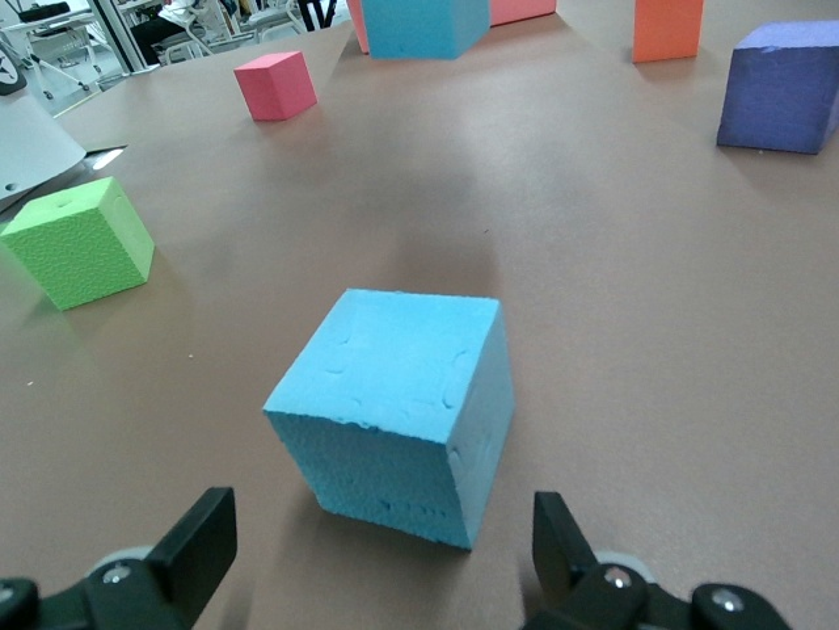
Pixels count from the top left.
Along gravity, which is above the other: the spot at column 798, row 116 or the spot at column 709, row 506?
The spot at column 798, row 116
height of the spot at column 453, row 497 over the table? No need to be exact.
3 centimetres
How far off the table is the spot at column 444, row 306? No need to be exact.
6 centimetres
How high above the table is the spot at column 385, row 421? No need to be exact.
6 centimetres
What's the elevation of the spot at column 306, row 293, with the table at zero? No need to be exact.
0 centimetres
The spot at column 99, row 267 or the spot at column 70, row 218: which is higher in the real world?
The spot at column 70, row 218
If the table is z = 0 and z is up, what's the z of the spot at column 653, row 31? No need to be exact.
3 centimetres
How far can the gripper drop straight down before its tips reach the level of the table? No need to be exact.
2 centimetres
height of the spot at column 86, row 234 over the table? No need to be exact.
5 centimetres
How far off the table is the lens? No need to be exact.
17 centimetres
